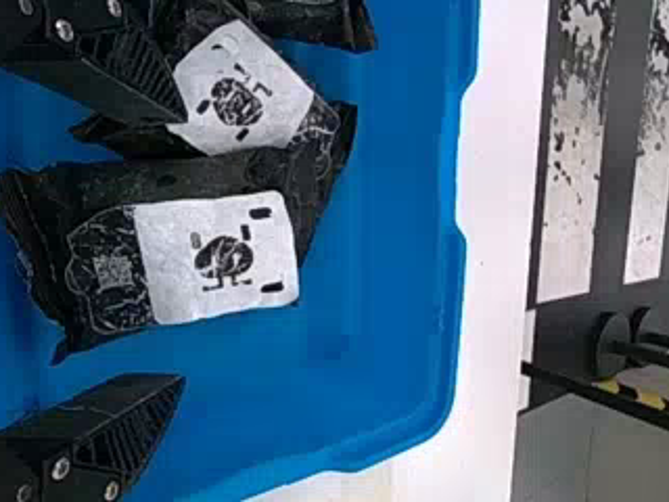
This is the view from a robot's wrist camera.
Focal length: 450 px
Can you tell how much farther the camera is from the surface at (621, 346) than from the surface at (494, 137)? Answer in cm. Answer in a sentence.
Compared with the surface at (494, 137), the surface at (621, 346) is farther from the lens by 169.0 cm.
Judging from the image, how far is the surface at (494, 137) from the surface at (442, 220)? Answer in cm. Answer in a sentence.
The 3D distance between the surface at (494, 137) and the surface at (442, 220) comes to 15.3 cm.
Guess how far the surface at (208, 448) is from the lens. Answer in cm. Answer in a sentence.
Seen from the camera, the surface at (208, 448) lies at a depth of 21.8 cm.
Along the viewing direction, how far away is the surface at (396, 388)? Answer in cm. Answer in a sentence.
The surface at (396, 388) has a depth from the camera of 27.3 cm.
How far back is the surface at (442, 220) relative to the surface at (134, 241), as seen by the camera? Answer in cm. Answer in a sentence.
Relative to the surface at (134, 241), the surface at (442, 220) is further back by 6.9 cm.
